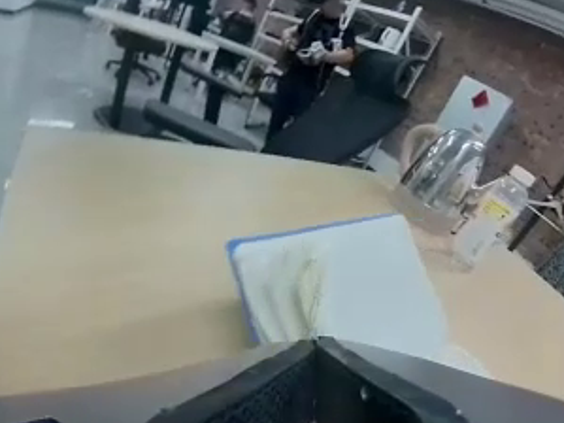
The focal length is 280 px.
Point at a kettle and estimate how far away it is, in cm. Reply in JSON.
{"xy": [438, 184], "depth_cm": 54.1}
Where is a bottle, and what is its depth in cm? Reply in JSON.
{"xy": [500, 204], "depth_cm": 40.9}
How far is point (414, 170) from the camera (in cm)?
58.9
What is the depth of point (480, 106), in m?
2.335
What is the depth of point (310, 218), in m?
0.382
